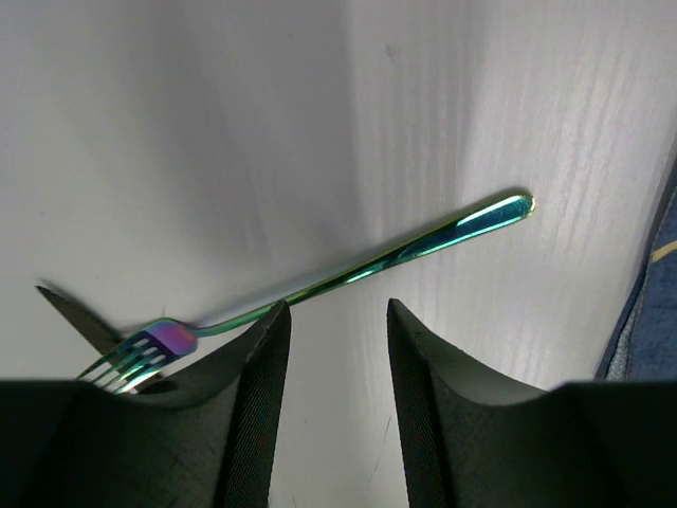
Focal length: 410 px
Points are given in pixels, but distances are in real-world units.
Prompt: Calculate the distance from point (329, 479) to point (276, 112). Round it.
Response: 23 centimetres

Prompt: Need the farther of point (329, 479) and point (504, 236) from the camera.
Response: point (329, 479)

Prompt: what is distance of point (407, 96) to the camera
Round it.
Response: 12 centimetres

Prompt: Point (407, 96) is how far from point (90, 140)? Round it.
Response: 11 centimetres

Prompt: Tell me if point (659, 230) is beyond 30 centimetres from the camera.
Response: no

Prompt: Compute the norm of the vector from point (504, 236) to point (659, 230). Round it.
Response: 5 centimetres

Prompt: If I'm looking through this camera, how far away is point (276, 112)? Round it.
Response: 13 centimetres

